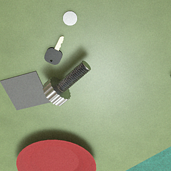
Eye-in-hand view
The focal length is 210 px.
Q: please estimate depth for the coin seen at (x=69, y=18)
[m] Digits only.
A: 0.318
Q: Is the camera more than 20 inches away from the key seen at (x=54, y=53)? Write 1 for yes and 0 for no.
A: 0
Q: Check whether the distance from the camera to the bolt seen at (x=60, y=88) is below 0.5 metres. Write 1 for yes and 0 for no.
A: 1
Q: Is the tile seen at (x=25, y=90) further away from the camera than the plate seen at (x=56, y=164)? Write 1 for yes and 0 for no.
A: 0
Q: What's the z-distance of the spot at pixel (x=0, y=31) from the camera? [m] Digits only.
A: 0.326
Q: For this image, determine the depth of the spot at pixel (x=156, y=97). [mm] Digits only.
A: 405
